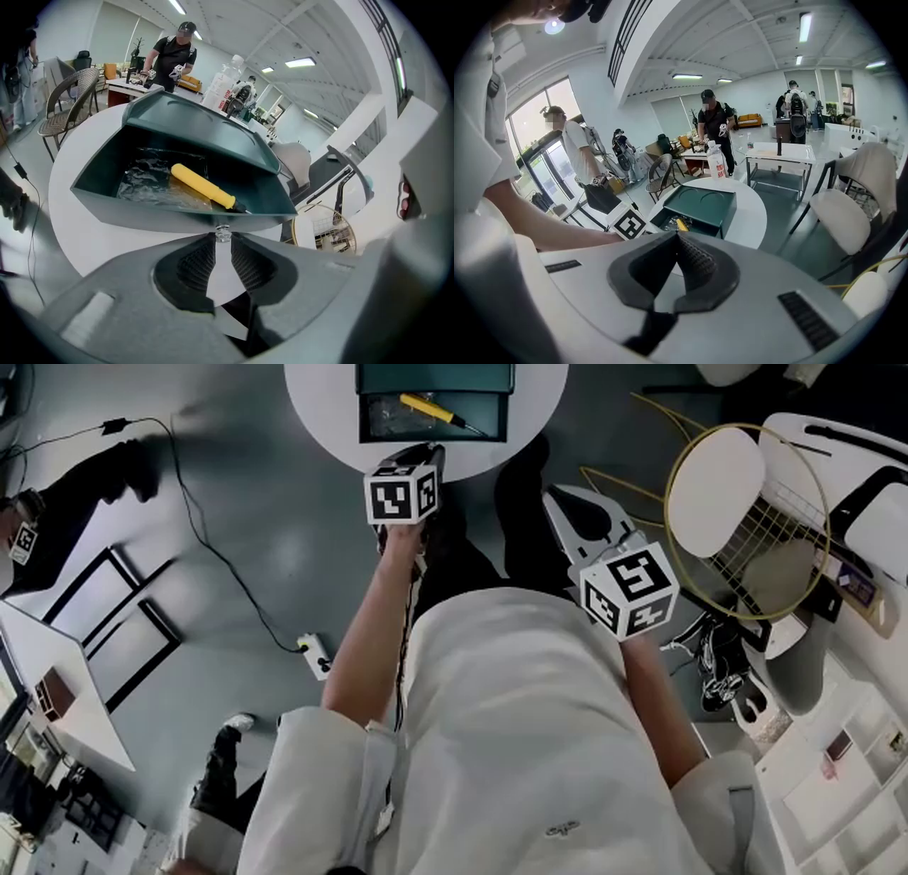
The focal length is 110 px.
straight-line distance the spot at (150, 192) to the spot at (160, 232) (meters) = 0.047
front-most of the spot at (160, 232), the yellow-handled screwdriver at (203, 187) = spot at (160, 232)
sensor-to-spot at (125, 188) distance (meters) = 0.110
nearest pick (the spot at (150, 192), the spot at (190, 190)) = spot at (150, 192)
